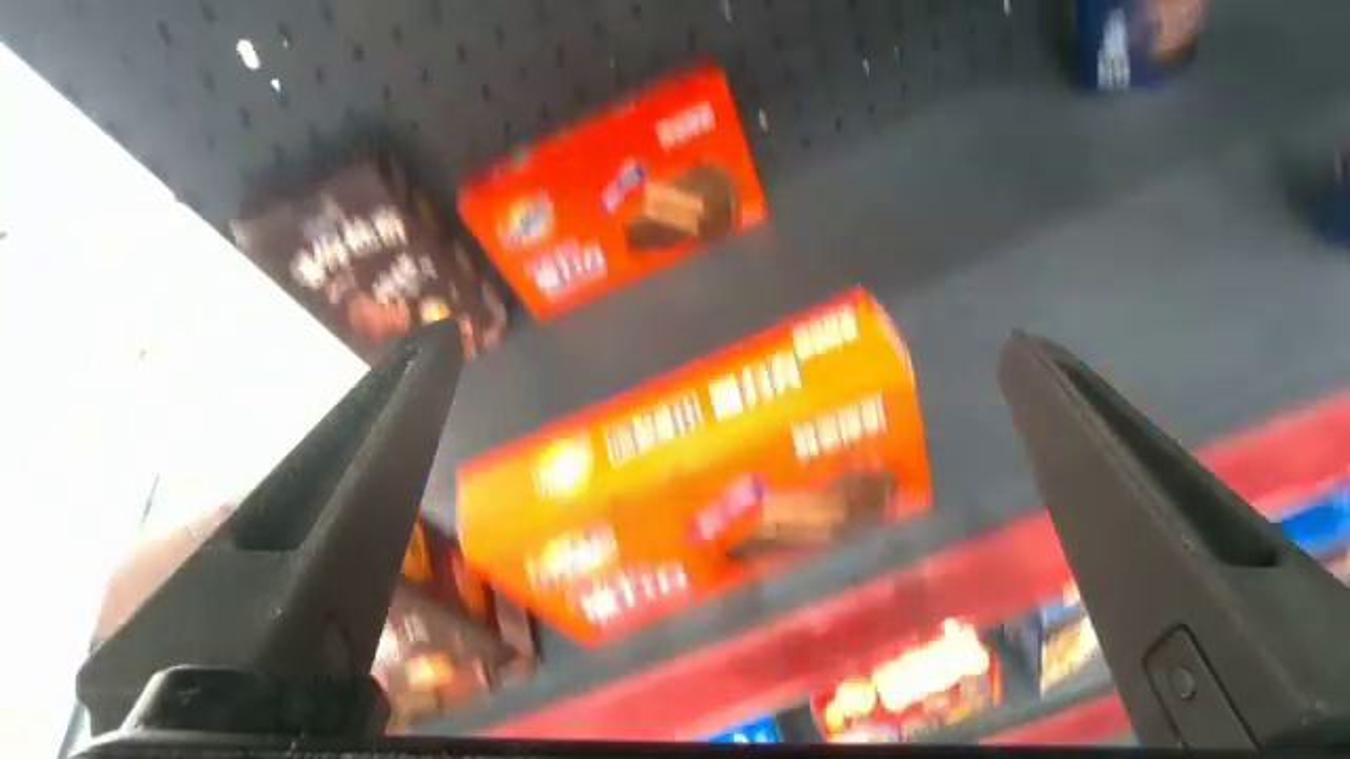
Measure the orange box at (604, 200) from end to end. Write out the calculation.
True size ≈ 16.3 cm
Edges: (490, 255), (744, 134)
Size in the image = √((744 - 490)² + (255 - 134)²) = 281 px
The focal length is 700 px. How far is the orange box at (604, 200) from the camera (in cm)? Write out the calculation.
Distance = focal length · true size / size in the image = 700 · 16.3 / 281 = 40.6 cm
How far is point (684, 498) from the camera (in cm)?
23.0
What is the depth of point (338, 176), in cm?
34.4
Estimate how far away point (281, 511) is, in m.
0.085
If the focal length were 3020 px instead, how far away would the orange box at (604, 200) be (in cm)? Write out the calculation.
Distance = focal length · true size / size in the image = 3020 · 16.3 / 281 = 175.2 cm
